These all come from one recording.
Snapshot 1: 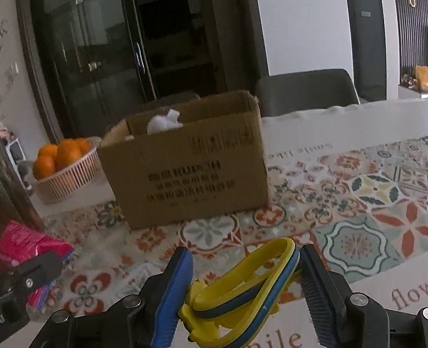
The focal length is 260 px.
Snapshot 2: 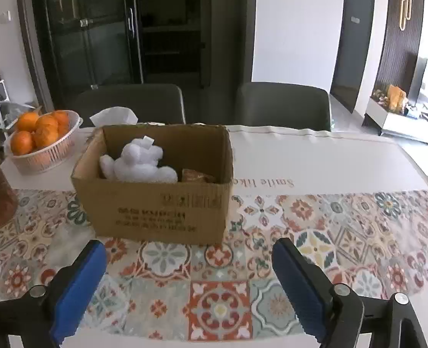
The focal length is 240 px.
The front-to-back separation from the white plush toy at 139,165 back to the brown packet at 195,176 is 8 centimeters.
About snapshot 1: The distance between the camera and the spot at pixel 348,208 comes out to 33 centimeters.
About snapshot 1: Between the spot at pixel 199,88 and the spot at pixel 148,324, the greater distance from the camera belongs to the spot at pixel 199,88.
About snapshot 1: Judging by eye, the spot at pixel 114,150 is 33 centimeters from the camera.
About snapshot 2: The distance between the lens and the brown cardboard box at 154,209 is 33 centimeters.
